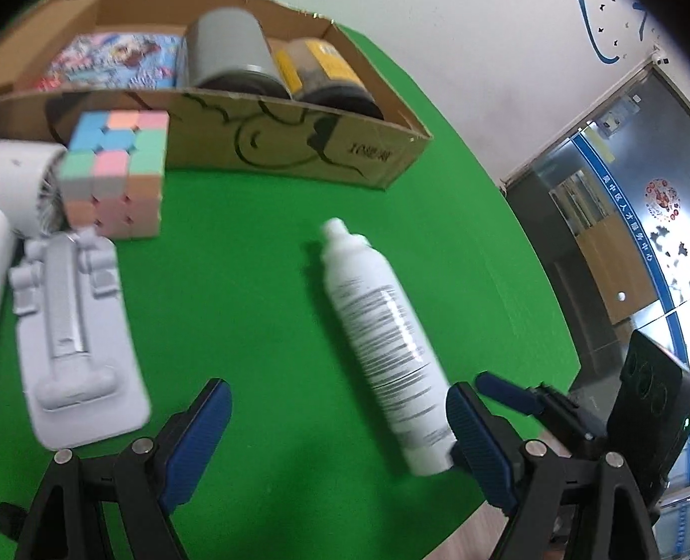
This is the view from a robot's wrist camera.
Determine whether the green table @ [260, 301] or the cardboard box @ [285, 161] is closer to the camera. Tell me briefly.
Going with the green table.
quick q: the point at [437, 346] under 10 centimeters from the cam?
No.
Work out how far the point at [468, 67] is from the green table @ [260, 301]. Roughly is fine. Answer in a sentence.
It's about 146 centimeters.
